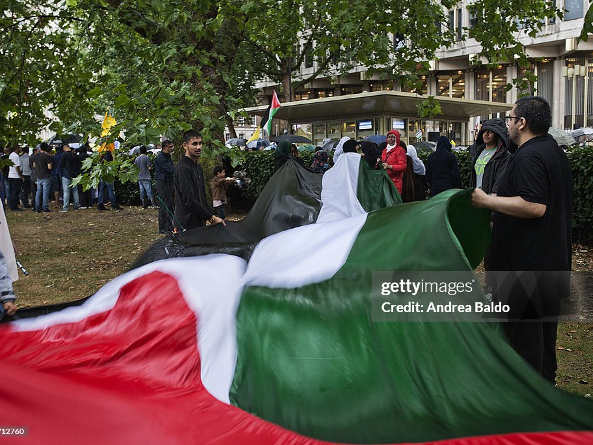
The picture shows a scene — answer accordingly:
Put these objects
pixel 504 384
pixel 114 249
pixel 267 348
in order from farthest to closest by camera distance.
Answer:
pixel 114 249
pixel 267 348
pixel 504 384

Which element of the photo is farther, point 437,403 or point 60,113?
point 60,113

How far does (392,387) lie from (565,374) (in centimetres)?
318

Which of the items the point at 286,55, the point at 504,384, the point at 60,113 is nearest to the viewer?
the point at 504,384

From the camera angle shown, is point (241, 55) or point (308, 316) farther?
point (241, 55)

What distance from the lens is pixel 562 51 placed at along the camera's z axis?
4212cm

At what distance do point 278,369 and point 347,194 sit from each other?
5272mm

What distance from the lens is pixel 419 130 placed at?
30704 mm

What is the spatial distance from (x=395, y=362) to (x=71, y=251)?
35.2ft

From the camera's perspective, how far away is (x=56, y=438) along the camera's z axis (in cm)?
285

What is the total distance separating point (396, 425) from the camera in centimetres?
266

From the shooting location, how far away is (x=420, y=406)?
267 cm

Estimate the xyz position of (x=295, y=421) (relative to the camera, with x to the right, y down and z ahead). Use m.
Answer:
(0.00, 0.91, 2.88)

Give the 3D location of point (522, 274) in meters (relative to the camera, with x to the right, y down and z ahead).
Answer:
(1.36, 0.31, 3.77)

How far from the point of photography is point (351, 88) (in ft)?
188

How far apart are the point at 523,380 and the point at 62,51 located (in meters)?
9.76

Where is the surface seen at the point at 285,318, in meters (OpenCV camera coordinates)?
(-0.06, 0.50, 3.29)

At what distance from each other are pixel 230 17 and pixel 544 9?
6.96m

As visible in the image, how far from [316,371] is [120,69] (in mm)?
17361

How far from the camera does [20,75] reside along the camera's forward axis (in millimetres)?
9427

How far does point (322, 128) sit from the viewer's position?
3058cm

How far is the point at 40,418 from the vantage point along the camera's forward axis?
2961 mm

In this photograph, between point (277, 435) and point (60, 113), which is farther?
point (60, 113)
